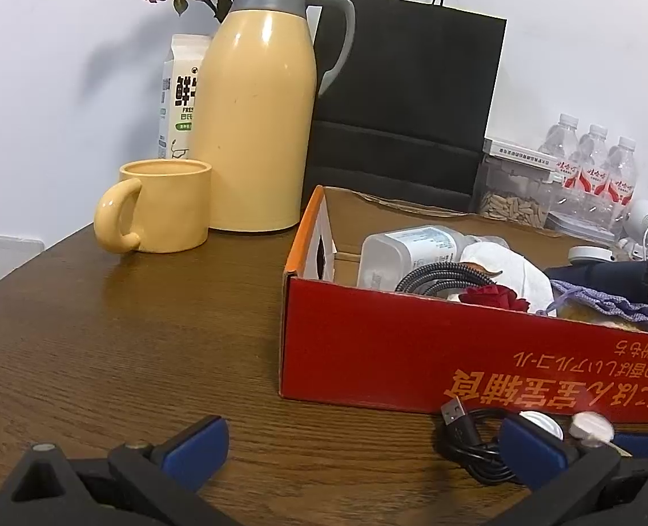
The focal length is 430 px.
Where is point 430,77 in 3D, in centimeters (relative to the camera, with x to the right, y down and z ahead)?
(13.6, -25.2, 52.4)

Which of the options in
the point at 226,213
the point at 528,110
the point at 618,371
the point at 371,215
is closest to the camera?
the point at 618,371

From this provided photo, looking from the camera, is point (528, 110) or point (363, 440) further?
point (528, 110)

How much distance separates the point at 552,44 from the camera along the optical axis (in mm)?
570

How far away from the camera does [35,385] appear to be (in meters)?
0.19

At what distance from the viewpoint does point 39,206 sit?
0.75 meters

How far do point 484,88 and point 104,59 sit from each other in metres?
0.65

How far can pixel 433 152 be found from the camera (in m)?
0.55

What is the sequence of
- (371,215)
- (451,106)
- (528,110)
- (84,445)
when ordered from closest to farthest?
1. (84,445)
2. (371,215)
3. (451,106)
4. (528,110)

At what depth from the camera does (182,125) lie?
505mm

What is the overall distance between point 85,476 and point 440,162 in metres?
0.55

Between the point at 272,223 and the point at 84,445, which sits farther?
the point at 272,223

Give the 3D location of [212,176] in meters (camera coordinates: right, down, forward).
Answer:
(-0.118, -0.092, 0.435)

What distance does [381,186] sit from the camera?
573 mm

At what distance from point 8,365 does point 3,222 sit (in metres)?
0.80

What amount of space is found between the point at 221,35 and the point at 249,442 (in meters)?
0.40

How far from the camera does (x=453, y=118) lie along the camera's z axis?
534 mm

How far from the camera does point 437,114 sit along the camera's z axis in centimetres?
53.7

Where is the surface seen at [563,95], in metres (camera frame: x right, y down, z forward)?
(0.390, -0.296, 0.597)

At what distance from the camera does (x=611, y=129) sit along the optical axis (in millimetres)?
601

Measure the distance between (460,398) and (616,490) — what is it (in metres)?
0.14

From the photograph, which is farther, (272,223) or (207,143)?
(272,223)

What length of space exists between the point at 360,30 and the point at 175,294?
427 millimetres
